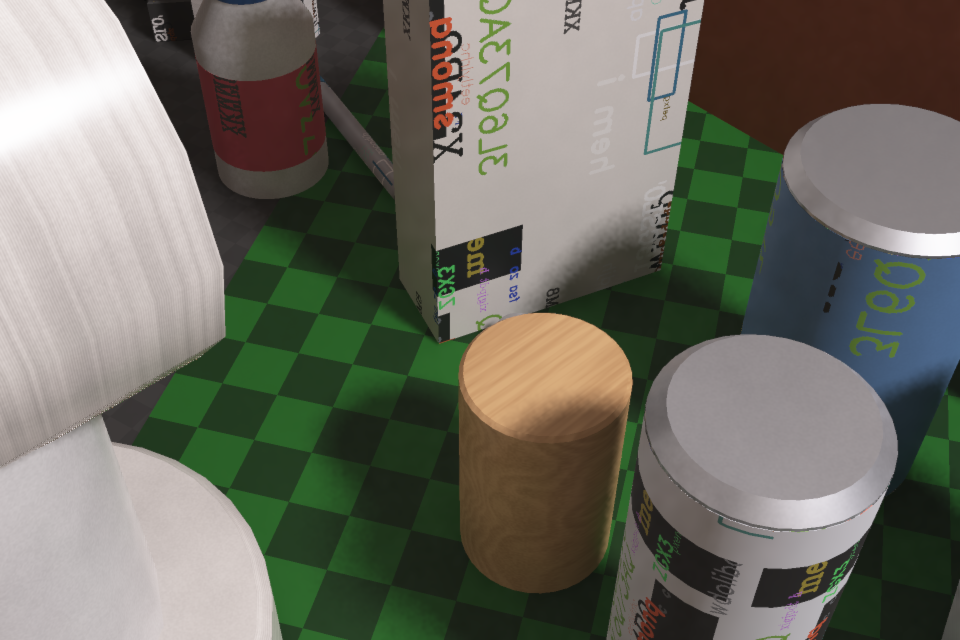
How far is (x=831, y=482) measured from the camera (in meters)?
0.232

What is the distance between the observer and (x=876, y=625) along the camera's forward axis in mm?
360

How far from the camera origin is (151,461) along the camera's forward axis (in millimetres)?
358

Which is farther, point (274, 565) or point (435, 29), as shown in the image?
point (274, 565)

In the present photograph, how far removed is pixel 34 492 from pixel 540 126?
0.212 meters

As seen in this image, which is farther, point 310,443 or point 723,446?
point 310,443

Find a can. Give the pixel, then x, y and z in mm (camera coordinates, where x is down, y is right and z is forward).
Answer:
[869,256], at (-17, 103, 308)

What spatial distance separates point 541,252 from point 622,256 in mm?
40

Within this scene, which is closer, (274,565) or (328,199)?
(274,565)

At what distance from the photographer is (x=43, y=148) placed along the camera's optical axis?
7.47 inches

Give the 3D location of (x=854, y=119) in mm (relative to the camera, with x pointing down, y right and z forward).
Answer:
(-58, 109, 338)

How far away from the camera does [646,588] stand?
270 mm

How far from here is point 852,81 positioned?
18.72 inches

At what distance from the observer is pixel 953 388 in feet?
1.402

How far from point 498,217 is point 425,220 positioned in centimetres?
2.6

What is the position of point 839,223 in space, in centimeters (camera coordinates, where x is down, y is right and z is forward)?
(-2.6, 9.6, 31.0)

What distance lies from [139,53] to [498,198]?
265 mm

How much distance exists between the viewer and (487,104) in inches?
14.64
